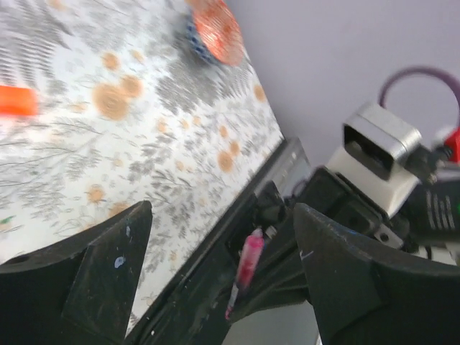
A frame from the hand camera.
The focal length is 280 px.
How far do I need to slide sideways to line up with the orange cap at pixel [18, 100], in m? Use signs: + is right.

-0.195

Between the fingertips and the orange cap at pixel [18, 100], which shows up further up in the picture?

the orange cap at pixel [18, 100]

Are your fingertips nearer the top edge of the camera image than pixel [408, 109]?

no

